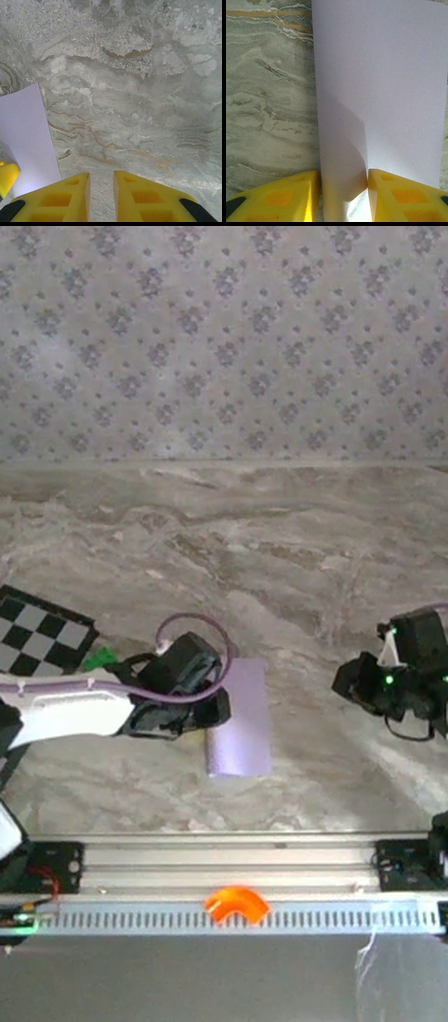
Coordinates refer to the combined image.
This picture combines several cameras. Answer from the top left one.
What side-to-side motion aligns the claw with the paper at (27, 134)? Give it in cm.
Left: 9.2 centimeters.

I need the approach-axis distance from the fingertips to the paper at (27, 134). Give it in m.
About 0.126 meters.

